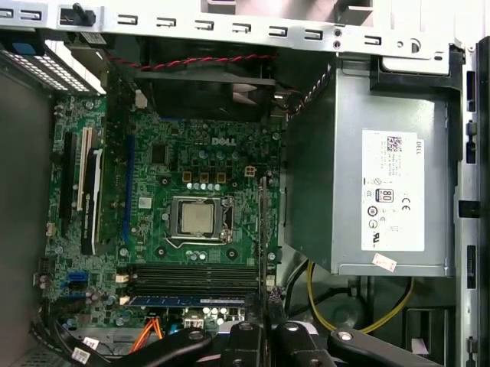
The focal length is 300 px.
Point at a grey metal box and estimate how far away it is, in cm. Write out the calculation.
Pixel: (324, 183)
Edge pixels: (369, 275), (372, 92)
Size in pixels = sqrt((372 - 369)^2 + (275 - 92)^2) = 183 px
Real size ≈ 11.9 cm
Depth = focal length * real size / size in pixels = 300 * 11.9 / 183 = 19.5 cm
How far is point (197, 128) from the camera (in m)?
0.33
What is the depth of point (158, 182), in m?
0.33
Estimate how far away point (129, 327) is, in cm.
31.6
